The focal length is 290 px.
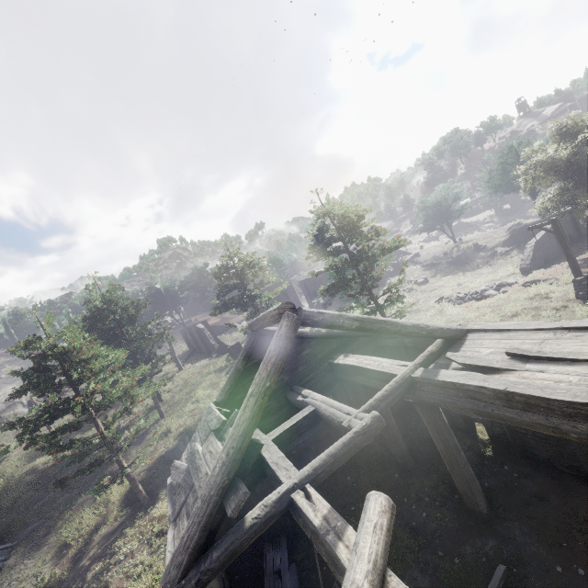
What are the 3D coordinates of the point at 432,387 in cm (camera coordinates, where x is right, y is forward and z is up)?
(333, 708, -225)

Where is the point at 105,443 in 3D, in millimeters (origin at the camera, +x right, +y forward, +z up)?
(-7661, 11930, -6058)

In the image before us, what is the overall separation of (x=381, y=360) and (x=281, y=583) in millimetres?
6743

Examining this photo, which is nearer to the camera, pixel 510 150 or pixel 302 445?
pixel 302 445

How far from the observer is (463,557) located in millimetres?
7578

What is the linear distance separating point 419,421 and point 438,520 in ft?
13.1

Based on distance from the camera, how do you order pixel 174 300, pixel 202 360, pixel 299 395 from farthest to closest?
1. pixel 174 300
2. pixel 202 360
3. pixel 299 395

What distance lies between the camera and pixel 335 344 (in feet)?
39.7

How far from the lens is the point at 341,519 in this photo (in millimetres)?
4578

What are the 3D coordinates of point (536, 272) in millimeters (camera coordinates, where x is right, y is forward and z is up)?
(20702, 25141, 1846)

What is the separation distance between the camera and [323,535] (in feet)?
14.7

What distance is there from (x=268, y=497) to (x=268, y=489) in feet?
18.2

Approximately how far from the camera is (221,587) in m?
7.72

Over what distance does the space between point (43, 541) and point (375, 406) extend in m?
17.9

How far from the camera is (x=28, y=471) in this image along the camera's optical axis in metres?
21.9

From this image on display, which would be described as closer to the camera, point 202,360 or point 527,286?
point 527,286

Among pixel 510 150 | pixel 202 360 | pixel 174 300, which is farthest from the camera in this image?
pixel 174 300

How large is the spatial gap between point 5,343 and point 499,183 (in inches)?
3977

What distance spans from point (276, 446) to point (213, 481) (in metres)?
2.40

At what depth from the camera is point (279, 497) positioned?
18.5ft

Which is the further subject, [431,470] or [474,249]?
[474,249]

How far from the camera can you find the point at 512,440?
30.3 ft

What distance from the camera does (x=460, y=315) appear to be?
808 inches
